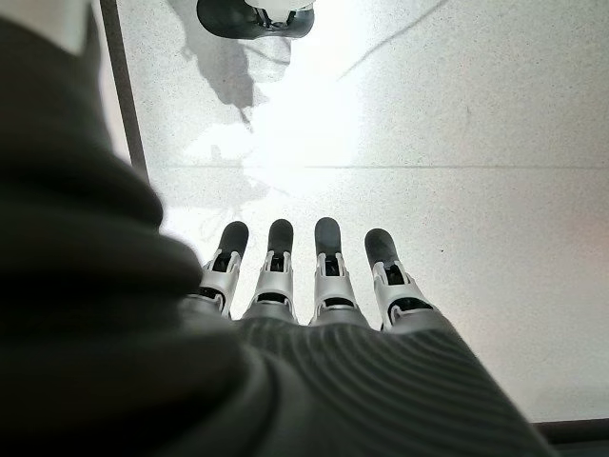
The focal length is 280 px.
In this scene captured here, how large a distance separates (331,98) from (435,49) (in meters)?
0.175

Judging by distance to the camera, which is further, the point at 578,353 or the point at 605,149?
the point at 578,353

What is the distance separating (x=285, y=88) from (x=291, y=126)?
0.063m

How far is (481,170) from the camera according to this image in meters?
0.523

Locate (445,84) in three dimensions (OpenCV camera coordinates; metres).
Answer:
(0.275, -0.245, 0.471)

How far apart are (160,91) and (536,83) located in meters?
0.633

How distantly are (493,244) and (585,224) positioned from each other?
17.6cm

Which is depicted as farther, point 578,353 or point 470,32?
point 578,353

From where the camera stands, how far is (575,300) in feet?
2.040

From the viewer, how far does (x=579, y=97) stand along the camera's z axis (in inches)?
18.14

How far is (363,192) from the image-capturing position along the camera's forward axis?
562 millimetres

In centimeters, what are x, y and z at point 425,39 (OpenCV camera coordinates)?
(23.1, -30.5, 44.8)

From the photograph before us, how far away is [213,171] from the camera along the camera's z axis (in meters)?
0.560

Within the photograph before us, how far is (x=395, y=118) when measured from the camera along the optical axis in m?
0.500

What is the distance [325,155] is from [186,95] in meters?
0.272

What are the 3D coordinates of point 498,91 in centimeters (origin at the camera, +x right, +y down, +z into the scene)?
(36.2, -23.3, 46.9)

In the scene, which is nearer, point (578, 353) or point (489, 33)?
point (489, 33)

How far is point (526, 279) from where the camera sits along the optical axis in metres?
0.606

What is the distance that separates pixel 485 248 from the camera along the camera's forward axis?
1.921 ft

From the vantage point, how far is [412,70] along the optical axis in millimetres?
467

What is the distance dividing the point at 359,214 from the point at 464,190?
0.199 m
